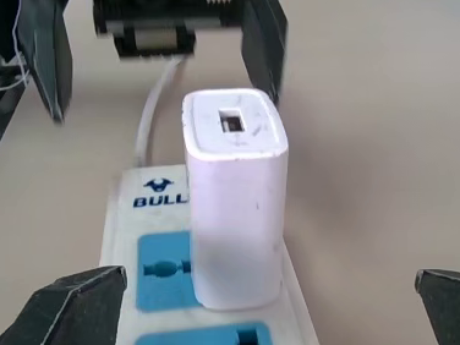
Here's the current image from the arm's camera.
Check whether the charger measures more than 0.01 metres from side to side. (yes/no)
Yes.
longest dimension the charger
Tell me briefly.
Roughly 0.063 metres at its longest.
